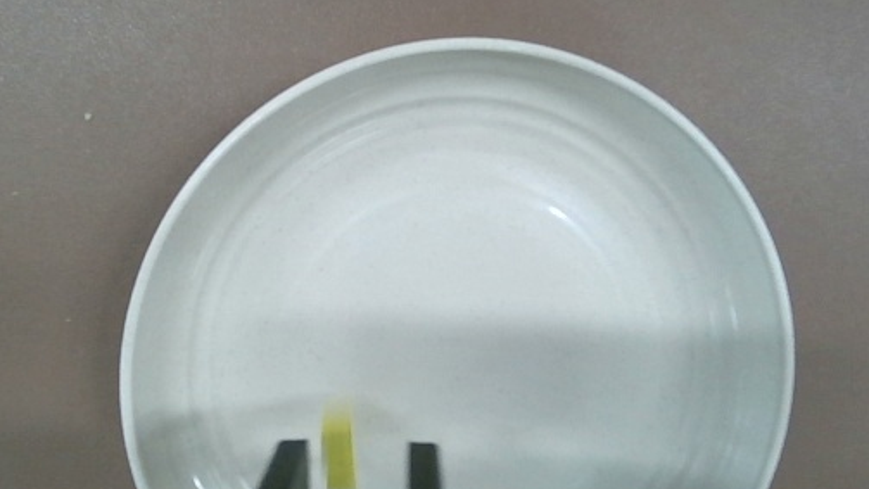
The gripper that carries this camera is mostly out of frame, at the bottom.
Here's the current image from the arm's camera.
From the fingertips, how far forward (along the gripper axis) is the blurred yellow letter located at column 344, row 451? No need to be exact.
2 in from the fingertips.

